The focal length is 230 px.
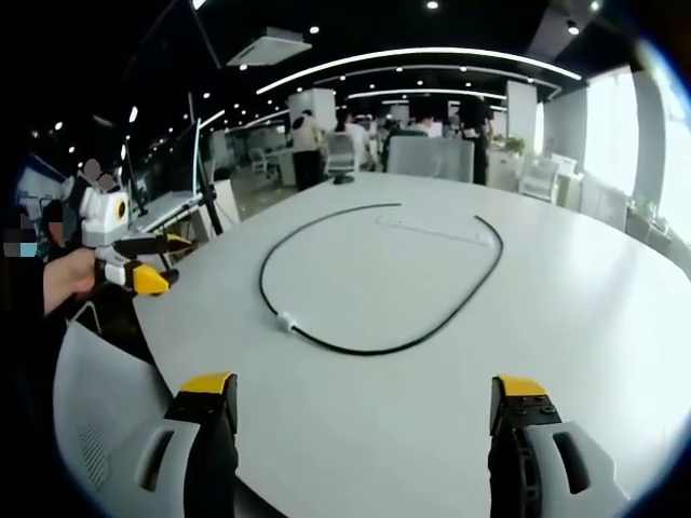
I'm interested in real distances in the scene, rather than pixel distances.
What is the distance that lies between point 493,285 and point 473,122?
9.347ft

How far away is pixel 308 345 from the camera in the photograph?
0.954ft

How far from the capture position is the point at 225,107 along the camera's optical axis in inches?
154.63

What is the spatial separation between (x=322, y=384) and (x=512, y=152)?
12.355 ft

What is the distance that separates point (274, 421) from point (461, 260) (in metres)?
0.420

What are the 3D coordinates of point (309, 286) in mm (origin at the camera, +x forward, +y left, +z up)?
(397, 81, -31)

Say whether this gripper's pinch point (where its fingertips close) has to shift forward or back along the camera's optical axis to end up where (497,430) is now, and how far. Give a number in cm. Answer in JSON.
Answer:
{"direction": "back", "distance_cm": 8.0}

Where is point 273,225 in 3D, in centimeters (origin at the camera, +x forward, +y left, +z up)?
(65.7, 24.7, 13.3)

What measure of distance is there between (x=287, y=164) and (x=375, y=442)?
4594mm

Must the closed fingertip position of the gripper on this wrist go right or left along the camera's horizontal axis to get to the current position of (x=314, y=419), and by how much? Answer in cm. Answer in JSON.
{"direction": "left", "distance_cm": 4.7}

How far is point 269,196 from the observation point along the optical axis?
380.8 centimetres

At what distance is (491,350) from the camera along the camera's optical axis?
0.823 ft

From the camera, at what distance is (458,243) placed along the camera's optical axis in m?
0.483

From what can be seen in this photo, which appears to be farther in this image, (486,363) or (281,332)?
(281,332)

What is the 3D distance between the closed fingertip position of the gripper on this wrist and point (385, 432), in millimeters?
124

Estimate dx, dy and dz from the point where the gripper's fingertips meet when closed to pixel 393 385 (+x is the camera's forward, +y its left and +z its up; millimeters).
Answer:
(108, -39, -71)

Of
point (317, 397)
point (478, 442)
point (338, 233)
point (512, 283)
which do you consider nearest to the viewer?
point (478, 442)

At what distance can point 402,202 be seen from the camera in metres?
0.729

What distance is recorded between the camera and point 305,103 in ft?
15.238

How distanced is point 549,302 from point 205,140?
6.244 metres

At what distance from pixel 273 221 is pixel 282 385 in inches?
21.85

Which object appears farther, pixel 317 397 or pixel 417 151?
pixel 417 151

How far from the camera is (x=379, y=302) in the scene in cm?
35.0

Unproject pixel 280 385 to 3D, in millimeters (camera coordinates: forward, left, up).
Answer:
(241, 91, -141)

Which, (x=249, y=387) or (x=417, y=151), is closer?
(x=249, y=387)

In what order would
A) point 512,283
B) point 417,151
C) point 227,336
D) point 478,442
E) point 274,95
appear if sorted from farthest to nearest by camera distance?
point 274,95, point 417,151, point 512,283, point 227,336, point 478,442

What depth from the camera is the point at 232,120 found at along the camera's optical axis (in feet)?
13.983
